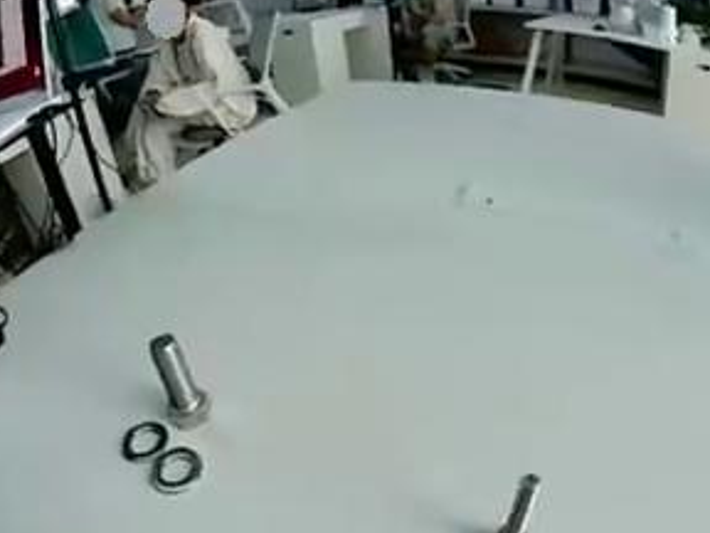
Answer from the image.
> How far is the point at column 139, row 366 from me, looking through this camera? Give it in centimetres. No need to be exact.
39 centimetres.
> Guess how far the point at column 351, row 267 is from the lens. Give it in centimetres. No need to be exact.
49 centimetres.
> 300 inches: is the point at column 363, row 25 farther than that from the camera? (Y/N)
N.
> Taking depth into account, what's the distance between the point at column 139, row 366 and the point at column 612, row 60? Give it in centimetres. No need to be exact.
536 centimetres.
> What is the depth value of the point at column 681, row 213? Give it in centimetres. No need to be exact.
56 centimetres.
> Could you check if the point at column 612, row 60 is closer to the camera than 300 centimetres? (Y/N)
N.
